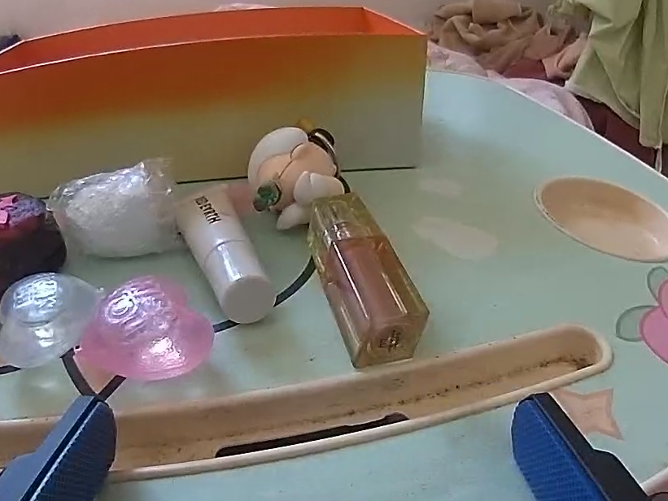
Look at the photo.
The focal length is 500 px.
Report the depth value at the small figurine at pixel (294,165). Use inches. Number only.
Answer:
7.3
check: width of the small figurine at pixel (294,165) < 2.9in? (Y/N)
Answer:
Y
What is the distance between the camera and the white tube at pixel (213,232)? Use inches. Number only.
Answer:
6.4
which one is more distant the orange box at pixel (190,89) or the perfume bottle at pixel (380,312)
Answer:
orange box
